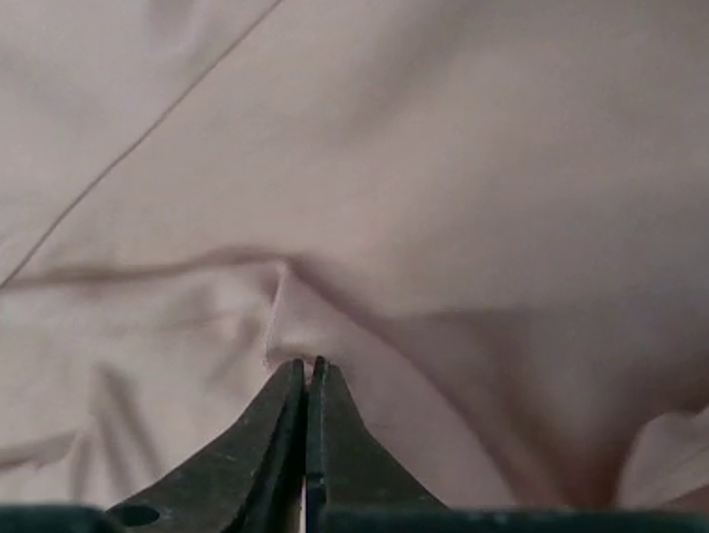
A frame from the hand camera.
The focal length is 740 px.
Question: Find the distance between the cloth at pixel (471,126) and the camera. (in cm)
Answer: 15.6 centimeters

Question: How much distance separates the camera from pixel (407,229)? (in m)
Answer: 0.164 meters

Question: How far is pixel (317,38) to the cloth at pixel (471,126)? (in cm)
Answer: 3.7 centimeters

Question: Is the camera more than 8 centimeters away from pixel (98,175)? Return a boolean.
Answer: true

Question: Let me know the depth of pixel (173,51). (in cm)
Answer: 16.7 centimeters

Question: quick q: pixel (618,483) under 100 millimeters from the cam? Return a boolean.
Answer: false

